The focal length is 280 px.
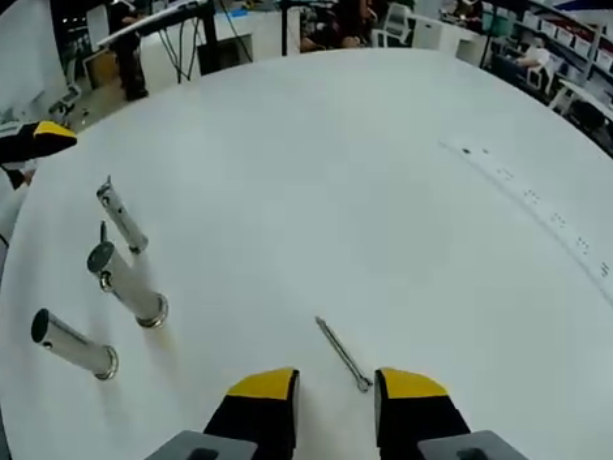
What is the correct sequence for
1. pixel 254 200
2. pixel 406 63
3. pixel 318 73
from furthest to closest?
pixel 406 63, pixel 318 73, pixel 254 200

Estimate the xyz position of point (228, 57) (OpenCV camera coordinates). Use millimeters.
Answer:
(-618, -1345, 1791)

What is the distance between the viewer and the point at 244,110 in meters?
0.35

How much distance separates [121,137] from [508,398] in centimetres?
53.0

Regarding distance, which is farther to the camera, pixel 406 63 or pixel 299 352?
pixel 406 63

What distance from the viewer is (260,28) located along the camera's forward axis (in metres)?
1.61

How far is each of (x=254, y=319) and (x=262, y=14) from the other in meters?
2.15

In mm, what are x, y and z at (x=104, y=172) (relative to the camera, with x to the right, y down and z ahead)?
(-258, -77, 279)

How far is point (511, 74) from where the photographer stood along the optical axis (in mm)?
2612

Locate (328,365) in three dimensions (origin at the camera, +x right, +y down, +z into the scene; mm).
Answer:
(11, 76, 141)

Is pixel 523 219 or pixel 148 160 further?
pixel 148 160

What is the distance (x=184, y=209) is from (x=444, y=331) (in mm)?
223

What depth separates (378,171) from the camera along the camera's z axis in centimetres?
25.3

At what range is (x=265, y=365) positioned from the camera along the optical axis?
5.56 inches

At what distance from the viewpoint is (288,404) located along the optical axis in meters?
0.08

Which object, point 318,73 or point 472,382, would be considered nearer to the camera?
point 472,382

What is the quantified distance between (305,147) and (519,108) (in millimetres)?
540

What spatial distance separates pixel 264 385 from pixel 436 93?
1.694ft

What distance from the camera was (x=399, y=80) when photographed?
1.484 ft

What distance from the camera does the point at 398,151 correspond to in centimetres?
27.7

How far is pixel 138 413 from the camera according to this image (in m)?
0.12

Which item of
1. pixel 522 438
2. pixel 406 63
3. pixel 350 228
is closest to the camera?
pixel 522 438

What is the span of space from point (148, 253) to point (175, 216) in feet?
0.13
